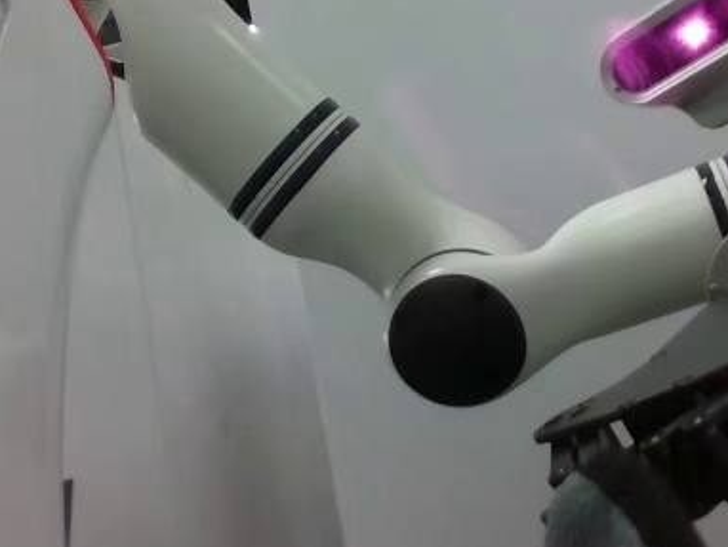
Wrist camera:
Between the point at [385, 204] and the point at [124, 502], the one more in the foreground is the point at [385, 204].
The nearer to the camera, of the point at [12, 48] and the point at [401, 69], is the point at [12, 48].
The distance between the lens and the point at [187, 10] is 49.1 centimetres.
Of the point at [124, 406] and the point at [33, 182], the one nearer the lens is the point at [33, 182].
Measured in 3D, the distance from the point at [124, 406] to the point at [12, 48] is 156.5 centimetres.
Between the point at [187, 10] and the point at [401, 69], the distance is 30.0 centimetres.
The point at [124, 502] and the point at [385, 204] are 148.7 centimetres apart.
